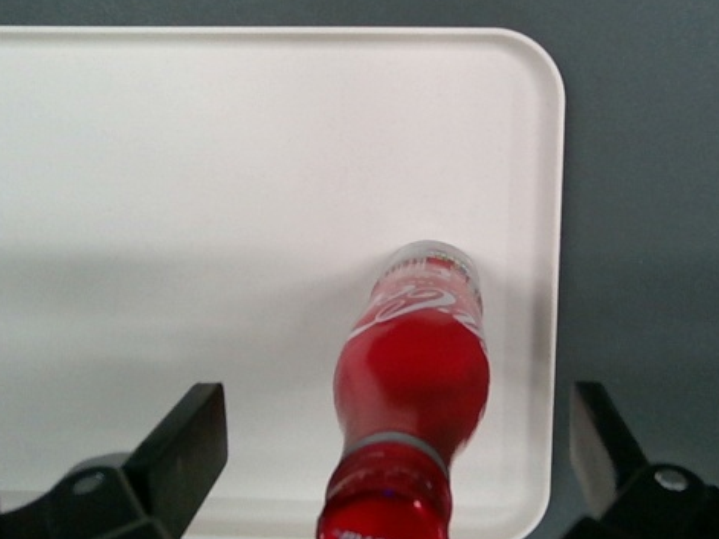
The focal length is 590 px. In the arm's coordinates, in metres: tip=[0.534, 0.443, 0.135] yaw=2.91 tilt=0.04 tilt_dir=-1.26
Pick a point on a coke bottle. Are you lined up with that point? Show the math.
Coke bottle: pixel (411, 414)
Spot straight below the gripper: (399, 362)
Error right in the picture: about 0.004 m
Error up in the picture: about -0.009 m
Picture right, in the arm's axes = (cos(yaw), sin(yaw)) = (cos(2.91), sin(2.91)) = (-0.973, 0.230)
Picture up, in the arm's axes = (-sin(yaw), cos(yaw)) = (-0.230, -0.973)
Move = error right * picture right + error up * picture up = 0.004 * (-0.973, 0.230) + (-0.009) * (-0.230, -0.973) = (-0.002, 0.010) m
New position = tip + move = (0.534, 0.443) + (-0.002, 0.010) = (0.532, 0.453) m
Distance to move = sqrt((-0.002)^2 + 0.010^2) = 0.010 m
Lined up (within 0.02 m)? 0.010 < 0.02, so yes
